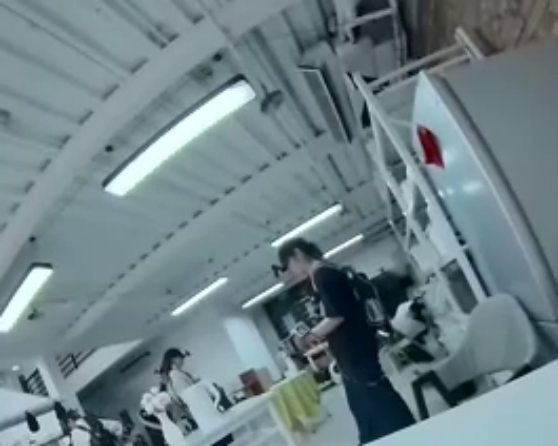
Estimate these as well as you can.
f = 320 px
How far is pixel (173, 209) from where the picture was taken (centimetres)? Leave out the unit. 378.1
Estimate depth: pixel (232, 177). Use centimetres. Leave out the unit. 383.5
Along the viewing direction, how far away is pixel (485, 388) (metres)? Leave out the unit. 1.762
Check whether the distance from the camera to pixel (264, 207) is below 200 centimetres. No
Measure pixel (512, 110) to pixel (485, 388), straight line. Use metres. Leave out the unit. 1.970
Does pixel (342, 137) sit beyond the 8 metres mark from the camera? No
